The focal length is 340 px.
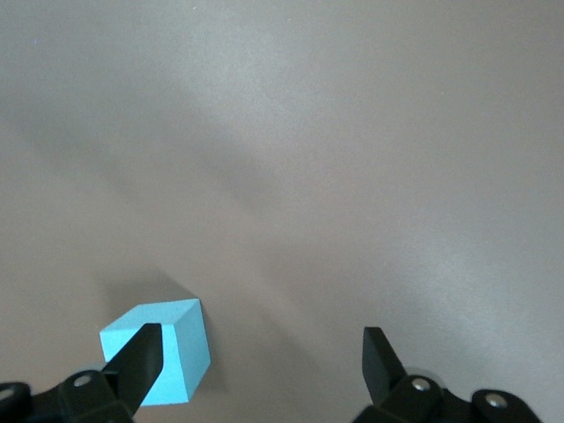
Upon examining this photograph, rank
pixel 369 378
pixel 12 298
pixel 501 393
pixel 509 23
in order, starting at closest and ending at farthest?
pixel 501 393 → pixel 369 378 → pixel 509 23 → pixel 12 298

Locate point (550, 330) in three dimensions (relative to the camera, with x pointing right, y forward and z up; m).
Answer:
(0.228, 0.290, -0.099)

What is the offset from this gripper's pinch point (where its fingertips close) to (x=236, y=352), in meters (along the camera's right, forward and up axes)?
(-0.033, 0.146, -0.062)

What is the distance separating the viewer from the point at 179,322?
258 millimetres

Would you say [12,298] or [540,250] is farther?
[12,298]

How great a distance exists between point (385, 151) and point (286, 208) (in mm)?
94

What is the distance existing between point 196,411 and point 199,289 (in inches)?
4.72

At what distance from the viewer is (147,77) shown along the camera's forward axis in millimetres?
285

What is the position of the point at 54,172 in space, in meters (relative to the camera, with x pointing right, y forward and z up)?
(-0.204, 0.299, 0.038)

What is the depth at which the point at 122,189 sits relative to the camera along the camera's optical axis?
298 mm

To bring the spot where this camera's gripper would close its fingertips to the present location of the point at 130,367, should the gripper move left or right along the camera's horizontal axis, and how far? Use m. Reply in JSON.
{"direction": "left", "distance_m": 0.044}

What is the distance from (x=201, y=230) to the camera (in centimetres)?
29.8

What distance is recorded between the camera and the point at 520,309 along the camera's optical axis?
0.951 feet

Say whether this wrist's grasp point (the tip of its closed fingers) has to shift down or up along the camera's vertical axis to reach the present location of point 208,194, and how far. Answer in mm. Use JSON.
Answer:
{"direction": "up", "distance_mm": 80}

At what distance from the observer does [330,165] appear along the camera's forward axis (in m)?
0.285

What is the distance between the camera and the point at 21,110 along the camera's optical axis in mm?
295

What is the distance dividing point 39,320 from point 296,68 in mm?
327

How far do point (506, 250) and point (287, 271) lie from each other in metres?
0.185

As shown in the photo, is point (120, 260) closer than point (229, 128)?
No

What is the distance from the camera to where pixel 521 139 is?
0.895 feet

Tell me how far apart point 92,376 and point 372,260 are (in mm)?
230

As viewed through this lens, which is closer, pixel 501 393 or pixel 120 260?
pixel 501 393

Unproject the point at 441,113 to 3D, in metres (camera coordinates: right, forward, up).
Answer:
(0.127, 0.274, 0.082)

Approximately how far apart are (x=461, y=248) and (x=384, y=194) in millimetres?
80

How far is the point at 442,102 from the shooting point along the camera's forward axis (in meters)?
0.273

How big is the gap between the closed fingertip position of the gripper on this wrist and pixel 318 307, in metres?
0.143

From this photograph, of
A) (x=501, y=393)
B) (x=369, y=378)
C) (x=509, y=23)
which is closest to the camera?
(x=501, y=393)
